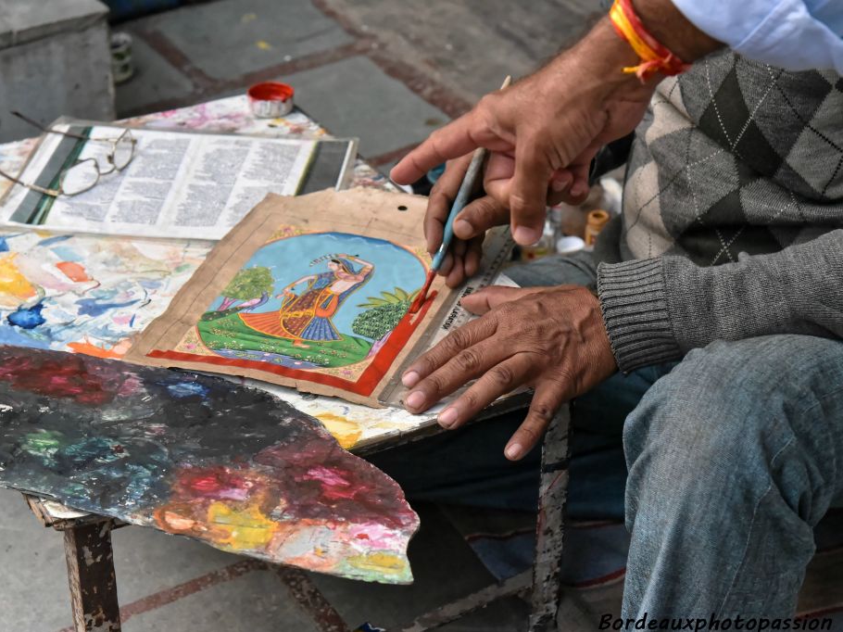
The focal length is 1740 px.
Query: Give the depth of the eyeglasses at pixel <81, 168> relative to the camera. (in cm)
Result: ~154.4 cm
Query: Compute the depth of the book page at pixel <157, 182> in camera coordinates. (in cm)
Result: ~153.0 cm
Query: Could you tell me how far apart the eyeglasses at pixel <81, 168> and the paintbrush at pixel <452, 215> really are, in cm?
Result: ~36.6 cm
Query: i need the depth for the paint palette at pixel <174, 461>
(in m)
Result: ~1.225 m
